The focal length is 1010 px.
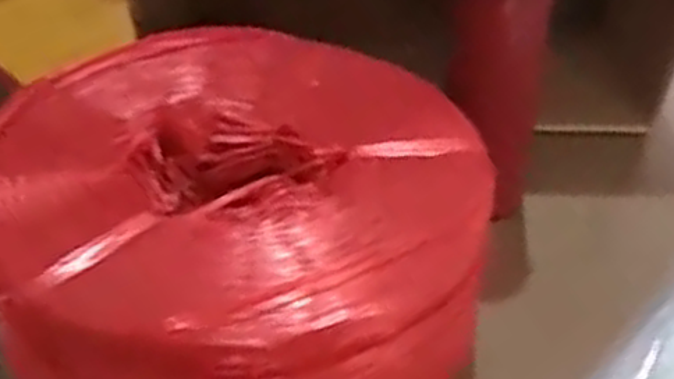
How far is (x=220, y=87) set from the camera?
0.633 metres

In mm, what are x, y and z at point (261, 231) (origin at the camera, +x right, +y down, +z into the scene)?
(-40, 23, 543)

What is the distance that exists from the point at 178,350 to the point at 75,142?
17.7 cm

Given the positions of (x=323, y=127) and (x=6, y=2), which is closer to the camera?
(x=323, y=127)

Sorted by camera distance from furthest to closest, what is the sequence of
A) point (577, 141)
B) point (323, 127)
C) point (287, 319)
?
point (577, 141) > point (323, 127) > point (287, 319)

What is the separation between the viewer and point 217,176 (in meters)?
0.602

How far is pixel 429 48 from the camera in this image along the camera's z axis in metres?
0.964

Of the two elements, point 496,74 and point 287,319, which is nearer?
point 287,319

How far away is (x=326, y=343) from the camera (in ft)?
1.636

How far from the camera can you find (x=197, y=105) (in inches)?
24.55

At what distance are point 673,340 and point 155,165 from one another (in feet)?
1.037

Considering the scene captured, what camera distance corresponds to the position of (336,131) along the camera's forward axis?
0.619 m

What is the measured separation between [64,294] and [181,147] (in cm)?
12.2

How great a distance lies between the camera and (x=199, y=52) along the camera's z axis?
2.110ft

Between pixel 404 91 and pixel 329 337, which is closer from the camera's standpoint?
pixel 329 337

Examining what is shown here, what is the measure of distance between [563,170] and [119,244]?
1.326 feet

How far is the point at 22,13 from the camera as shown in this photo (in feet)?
3.035

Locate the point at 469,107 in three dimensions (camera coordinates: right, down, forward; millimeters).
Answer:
(91, -56, 691)

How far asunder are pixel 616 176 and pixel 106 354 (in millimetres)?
460

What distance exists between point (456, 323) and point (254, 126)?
0.168m

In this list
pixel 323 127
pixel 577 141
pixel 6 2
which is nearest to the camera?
pixel 323 127

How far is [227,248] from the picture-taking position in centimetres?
53.6

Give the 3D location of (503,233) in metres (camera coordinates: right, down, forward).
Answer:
(0.116, 0.030, 0.695)
